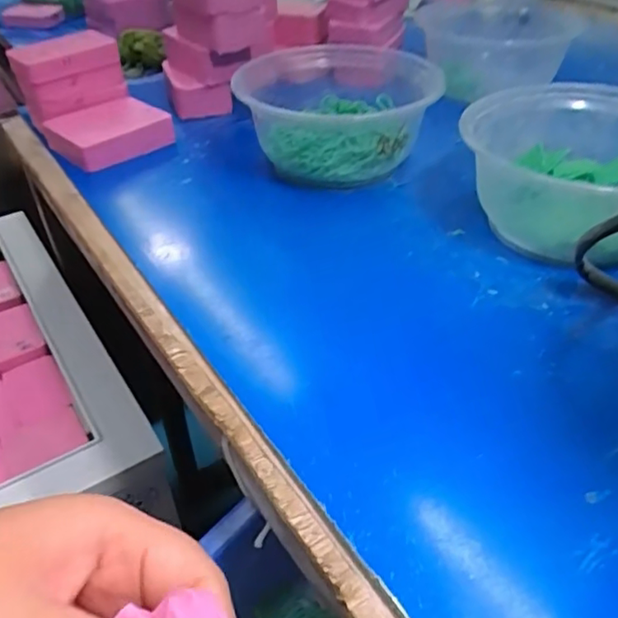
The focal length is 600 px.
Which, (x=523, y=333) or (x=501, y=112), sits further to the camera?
(x=501, y=112)

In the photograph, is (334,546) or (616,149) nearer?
(334,546)

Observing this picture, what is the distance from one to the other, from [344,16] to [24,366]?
1.357 feet

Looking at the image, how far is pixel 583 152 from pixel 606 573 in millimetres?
270

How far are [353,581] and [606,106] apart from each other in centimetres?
31.2

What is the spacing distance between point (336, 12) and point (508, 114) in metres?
0.220

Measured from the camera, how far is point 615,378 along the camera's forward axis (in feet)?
0.873

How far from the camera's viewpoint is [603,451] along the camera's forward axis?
0.776 ft

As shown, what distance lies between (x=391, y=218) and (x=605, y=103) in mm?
143

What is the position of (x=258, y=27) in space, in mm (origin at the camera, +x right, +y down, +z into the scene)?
(-39, -219, 465)

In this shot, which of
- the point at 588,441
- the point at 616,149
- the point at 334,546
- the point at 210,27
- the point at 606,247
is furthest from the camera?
the point at 210,27

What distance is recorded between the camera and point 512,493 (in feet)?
0.757

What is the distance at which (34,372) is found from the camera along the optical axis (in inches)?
21.06

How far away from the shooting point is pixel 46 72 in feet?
1.426

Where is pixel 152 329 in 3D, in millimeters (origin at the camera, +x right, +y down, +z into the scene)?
(-79, 10, 302)

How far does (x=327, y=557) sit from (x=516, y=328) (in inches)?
5.78

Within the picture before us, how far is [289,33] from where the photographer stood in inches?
22.39

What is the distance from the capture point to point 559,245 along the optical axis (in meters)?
0.313

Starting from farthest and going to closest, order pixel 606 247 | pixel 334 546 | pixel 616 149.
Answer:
pixel 616 149, pixel 606 247, pixel 334 546

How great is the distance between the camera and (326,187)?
39.8cm

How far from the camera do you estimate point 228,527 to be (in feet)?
0.948

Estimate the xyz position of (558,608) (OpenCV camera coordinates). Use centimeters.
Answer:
(8.0, 9.6, 19.2)
